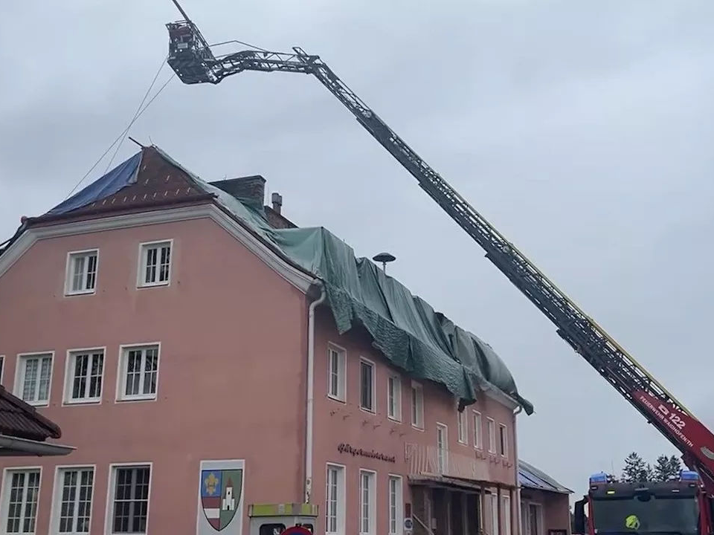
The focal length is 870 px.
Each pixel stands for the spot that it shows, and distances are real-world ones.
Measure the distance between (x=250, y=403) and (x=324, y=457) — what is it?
203 centimetres

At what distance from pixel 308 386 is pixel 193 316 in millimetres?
3444

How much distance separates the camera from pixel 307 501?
18295 mm

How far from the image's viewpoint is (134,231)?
71.5ft

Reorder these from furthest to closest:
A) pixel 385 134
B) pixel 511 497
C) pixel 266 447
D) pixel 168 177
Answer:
pixel 511 497
pixel 385 134
pixel 168 177
pixel 266 447

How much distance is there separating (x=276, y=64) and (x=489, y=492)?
1565 cm

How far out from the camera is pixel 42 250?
22676 mm

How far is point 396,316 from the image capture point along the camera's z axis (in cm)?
2501

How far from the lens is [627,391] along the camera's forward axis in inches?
903

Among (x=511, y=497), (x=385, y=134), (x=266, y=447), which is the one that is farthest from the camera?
(x=511, y=497)

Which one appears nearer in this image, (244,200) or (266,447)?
(266,447)

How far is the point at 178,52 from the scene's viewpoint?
90.5ft

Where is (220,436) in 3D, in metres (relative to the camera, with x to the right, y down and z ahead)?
(-2.99, 3.72, 19.30)

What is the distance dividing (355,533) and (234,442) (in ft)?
12.7

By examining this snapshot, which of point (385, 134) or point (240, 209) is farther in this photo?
point (385, 134)

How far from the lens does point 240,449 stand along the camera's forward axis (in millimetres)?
19047

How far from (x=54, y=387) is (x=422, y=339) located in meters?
10.5

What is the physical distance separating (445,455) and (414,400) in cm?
237

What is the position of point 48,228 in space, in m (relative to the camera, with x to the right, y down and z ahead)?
(-7.88, -1.00, 22.69)

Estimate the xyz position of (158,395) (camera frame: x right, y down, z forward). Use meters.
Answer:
(-4.51, 2.92, 20.09)

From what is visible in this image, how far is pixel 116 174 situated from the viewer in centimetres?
2313

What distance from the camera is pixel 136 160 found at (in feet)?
75.4

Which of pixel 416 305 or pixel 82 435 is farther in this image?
pixel 416 305
